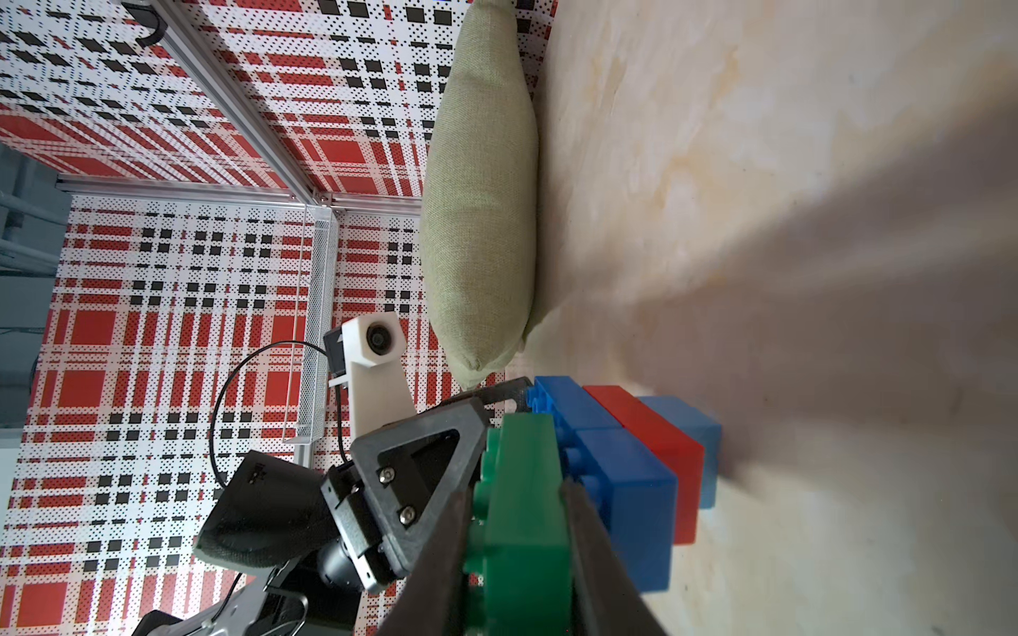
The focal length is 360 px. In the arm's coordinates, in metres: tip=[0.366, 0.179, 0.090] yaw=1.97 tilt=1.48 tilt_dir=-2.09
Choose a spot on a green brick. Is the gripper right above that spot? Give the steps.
Green brick: pixel (523, 539)
Where the gripper would land: (793, 516)
Offset right in the picture ≈ 0.028 m (measured in the arm's xy plane; from this camera angle, the point appears left of the landing spot)
Offset up in the picture ≈ -0.003 m
Picture right, in the arm's axes = (cos(yaw), sin(yaw)) = (cos(1.97), sin(1.97)) = (-0.389, 0.921)
Picture up, in the arm's axes = (-sin(yaw), cos(yaw)) = (-0.921, -0.389)
Move = offset right × picture right + offset up × picture up = 0.028 × (-0.389, 0.921) + (-0.003) × (-0.921, -0.389) = (-0.008, 0.027) m
Goal = tip + move = (0.366, 0.179) + (-0.008, 0.027) = (0.358, 0.206) m
Length of the move = √((-0.008)² + 0.027²) = 0.028 m
Lined up (within 0.02 m)? 0.028 ≥ 0.02, so no
